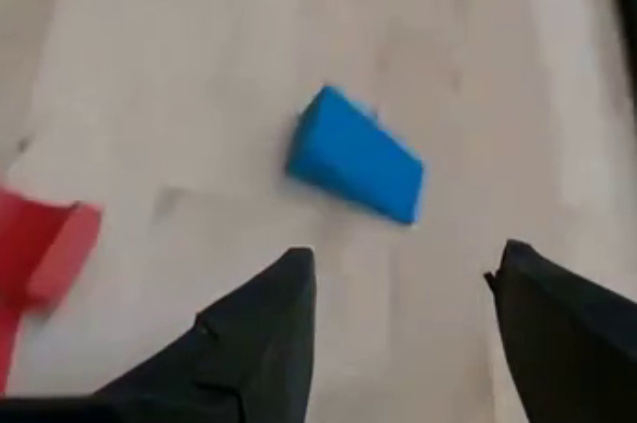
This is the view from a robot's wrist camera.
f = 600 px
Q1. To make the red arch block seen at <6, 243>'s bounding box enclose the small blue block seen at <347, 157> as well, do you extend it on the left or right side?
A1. right

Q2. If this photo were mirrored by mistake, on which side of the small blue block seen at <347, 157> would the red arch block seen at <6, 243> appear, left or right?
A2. right

